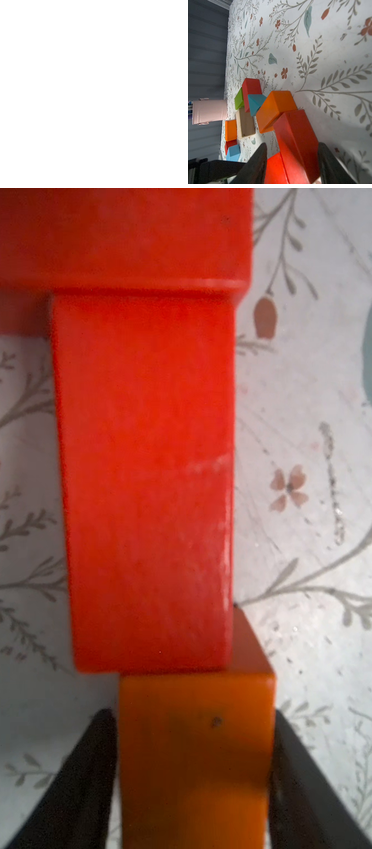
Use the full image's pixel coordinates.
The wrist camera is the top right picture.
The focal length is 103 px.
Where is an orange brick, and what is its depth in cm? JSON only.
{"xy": [275, 110], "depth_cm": 11.6}
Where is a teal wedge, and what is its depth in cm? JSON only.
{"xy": [255, 103], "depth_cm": 16.4}
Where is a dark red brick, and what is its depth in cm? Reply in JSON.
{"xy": [294, 135], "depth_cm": 9.7}
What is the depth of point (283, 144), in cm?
10.5
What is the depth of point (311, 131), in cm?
11.0
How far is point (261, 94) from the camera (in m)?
0.21
